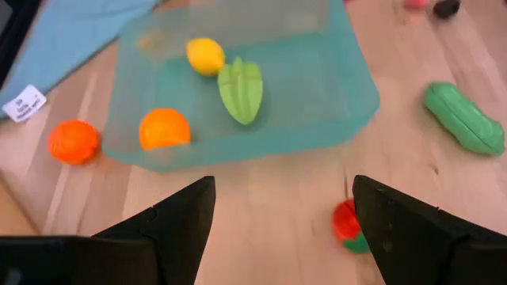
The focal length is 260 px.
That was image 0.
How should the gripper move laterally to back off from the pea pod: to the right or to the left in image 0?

left

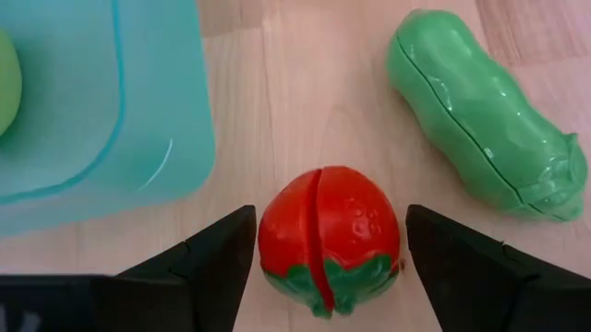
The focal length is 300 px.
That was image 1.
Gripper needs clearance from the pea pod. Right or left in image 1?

left

